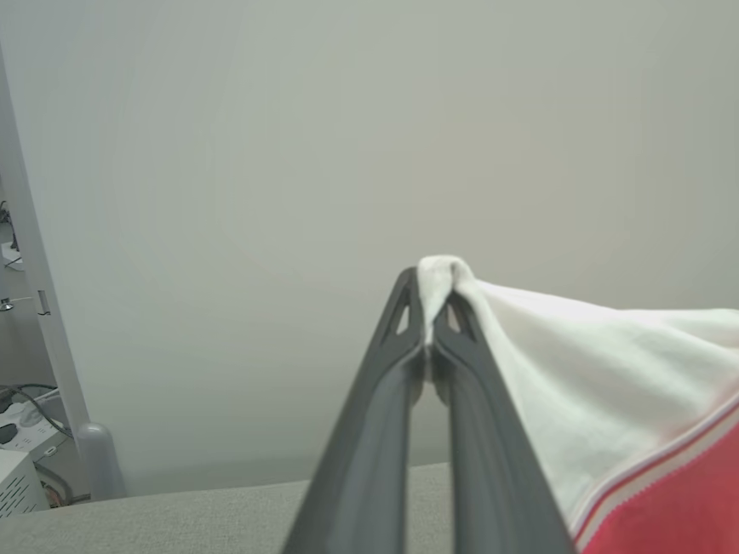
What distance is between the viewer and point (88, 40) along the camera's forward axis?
1.343 feet

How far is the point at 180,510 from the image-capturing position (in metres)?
0.40

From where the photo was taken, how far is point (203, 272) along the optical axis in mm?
519

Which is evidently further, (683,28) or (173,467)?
(173,467)

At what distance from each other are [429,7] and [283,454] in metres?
0.63

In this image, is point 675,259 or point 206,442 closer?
point 675,259

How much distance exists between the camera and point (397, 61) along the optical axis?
1.407 feet

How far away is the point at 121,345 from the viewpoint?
55.8 cm

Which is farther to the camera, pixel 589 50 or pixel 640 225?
pixel 640 225

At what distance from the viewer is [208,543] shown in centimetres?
36.6

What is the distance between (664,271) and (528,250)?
0.730 ft

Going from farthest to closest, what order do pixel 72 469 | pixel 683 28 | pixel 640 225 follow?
pixel 72 469, pixel 640 225, pixel 683 28

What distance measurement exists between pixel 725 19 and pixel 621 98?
0.500 ft

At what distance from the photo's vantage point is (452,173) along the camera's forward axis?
48.3cm

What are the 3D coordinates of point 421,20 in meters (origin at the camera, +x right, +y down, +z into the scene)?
(0.053, -0.269, 0.414)

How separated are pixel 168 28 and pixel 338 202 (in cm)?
24.0

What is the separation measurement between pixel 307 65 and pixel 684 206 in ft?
1.71

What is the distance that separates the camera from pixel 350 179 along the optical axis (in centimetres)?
48.0

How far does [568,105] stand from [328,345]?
1.410 ft

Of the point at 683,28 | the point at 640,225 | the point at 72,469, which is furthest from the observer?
the point at 72,469

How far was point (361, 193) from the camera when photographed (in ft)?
1.60

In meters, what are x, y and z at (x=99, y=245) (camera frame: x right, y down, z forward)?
(-0.307, -0.037, 0.497)

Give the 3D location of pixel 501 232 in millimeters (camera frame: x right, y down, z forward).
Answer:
(171, -57, 519)
